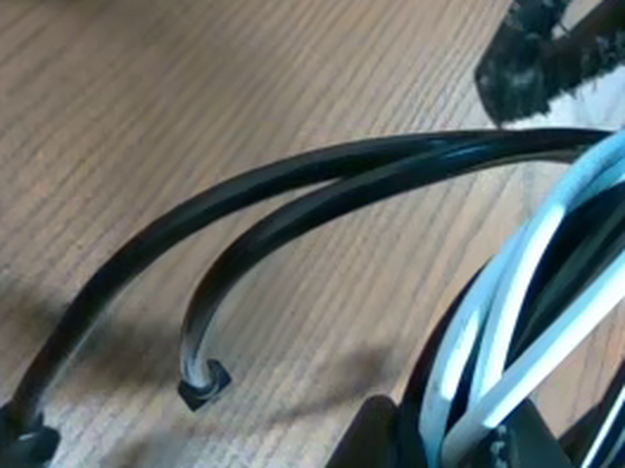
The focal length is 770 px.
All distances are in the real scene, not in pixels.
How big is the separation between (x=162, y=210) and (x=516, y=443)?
0.14m

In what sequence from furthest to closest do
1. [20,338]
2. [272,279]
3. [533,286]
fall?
[272,279] > [20,338] > [533,286]

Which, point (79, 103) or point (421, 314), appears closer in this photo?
point (79, 103)

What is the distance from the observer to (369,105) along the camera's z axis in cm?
26.5

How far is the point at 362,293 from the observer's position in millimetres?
248

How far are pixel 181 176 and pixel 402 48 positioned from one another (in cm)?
11.0

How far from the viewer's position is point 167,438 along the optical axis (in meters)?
0.20

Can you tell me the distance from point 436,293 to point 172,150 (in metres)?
0.11

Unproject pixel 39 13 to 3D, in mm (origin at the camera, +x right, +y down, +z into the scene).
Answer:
(-64, -53, 195)

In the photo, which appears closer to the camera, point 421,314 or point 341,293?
point 341,293

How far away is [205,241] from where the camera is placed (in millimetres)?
213

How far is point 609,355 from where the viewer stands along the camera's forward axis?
0.34 m

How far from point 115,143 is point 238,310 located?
0.177 feet

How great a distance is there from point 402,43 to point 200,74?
0.09 m

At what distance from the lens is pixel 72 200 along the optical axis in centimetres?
19.3

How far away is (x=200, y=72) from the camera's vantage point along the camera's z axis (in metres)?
0.22

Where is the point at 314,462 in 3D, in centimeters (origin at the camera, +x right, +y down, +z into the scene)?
(0.2, 6.4, 22.6)

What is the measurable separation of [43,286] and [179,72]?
68mm

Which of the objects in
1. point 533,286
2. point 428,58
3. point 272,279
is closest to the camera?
point 533,286

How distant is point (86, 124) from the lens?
0.20 meters

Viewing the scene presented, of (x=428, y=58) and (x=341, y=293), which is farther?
(x=428, y=58)

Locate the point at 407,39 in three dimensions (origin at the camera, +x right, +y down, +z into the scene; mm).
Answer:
(36, -73, 284)

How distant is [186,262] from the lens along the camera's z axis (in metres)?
0.21
